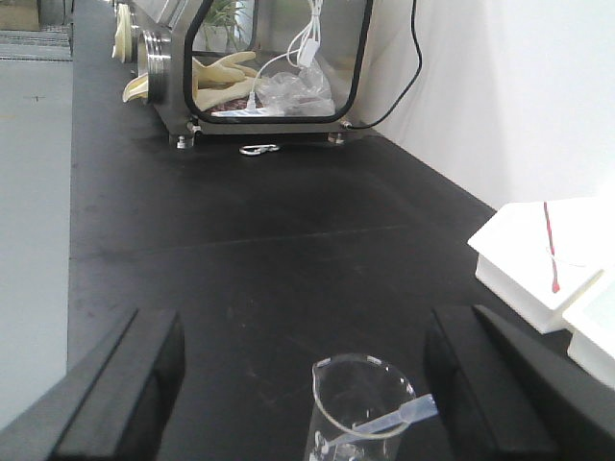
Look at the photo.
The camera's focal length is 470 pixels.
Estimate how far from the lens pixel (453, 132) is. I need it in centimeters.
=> Looks like 100.5cm.
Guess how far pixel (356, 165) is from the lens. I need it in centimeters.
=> About 102.9cm.
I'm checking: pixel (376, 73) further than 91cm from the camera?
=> yes
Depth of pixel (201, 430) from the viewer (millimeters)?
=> The camera is 420mm from pixel (201, 430).
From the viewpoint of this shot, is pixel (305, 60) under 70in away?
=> yes
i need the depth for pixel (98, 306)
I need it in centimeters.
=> Estimated at 54.5cm.
